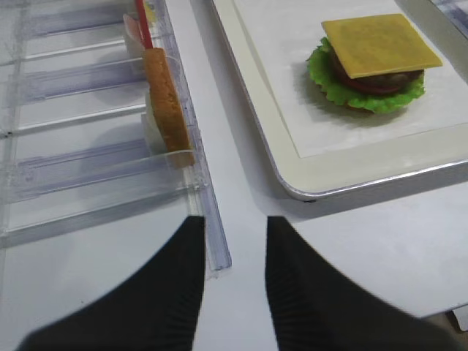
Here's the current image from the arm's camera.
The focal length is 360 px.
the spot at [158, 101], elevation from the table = 91mm
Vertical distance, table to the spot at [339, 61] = 38mm
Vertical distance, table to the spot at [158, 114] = 87mm
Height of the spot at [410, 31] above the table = 48mm
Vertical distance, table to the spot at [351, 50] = 49mm
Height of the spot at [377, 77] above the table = 42mm
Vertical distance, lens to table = 278mm
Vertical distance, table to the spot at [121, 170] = 0mm
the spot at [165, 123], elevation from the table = 81mm
